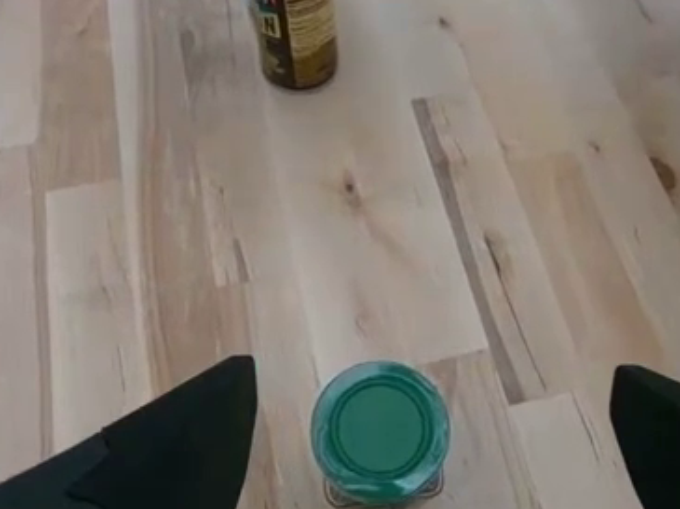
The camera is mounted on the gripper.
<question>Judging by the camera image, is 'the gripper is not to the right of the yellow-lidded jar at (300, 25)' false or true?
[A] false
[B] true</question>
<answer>A</answer>
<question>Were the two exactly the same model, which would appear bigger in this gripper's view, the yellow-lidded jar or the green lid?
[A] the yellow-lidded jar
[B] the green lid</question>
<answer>B</answer>
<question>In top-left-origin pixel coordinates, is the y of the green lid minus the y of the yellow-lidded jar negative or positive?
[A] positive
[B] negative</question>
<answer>A</answer>
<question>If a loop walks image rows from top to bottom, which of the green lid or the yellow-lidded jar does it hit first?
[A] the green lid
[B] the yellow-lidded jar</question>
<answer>B</answer>
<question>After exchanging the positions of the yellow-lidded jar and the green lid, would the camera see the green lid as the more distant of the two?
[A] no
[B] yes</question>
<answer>B</answer>
